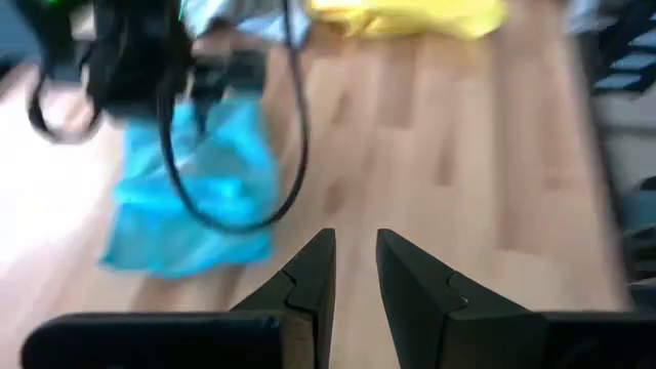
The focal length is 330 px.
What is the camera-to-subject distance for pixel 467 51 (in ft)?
1.391

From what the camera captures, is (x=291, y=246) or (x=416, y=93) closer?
(x=291, y=246)

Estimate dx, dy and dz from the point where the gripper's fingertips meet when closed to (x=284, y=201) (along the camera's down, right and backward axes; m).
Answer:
(-0.006, -0.056, -0.220)

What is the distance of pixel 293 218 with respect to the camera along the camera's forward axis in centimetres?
32.1

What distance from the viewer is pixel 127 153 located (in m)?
0.362

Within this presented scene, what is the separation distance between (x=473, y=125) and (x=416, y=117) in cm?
6.2

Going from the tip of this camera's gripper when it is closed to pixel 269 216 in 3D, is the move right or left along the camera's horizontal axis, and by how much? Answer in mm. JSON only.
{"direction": "left", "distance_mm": 69}

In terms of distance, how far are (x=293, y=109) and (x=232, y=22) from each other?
7.69 inches

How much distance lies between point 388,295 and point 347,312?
201mm

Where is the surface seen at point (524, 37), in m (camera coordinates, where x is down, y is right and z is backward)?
(-0.198, 0.254, -0.431)

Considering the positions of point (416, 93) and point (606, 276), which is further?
point (416, 93)

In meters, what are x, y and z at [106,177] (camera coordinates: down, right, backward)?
(-0.011, -0.240, -0.352)

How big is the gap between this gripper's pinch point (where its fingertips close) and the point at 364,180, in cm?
23.1

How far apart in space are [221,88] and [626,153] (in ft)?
1.339

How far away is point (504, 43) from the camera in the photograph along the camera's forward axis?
1.404 feet

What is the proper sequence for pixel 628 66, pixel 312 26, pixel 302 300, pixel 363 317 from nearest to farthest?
pixel 302 300 → pixel 363 317 → pixel 312 26 → pixel 628 66

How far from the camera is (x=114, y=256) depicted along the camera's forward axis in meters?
0.304

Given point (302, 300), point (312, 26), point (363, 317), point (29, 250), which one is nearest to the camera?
point (302, 300)

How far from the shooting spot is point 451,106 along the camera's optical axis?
1.249 ft

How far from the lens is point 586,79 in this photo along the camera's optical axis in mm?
392

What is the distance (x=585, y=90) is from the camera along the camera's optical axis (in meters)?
0.383

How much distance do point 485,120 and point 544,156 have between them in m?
0.071

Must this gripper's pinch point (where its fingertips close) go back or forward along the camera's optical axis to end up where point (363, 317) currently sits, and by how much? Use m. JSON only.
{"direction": "forward", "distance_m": 0.164}

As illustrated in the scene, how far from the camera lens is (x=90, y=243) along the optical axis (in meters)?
0.315

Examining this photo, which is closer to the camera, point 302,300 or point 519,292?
point 302,300

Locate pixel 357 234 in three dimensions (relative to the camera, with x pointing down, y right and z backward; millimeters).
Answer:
(43, 25, -310)

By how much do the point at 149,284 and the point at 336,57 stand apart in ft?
1.098
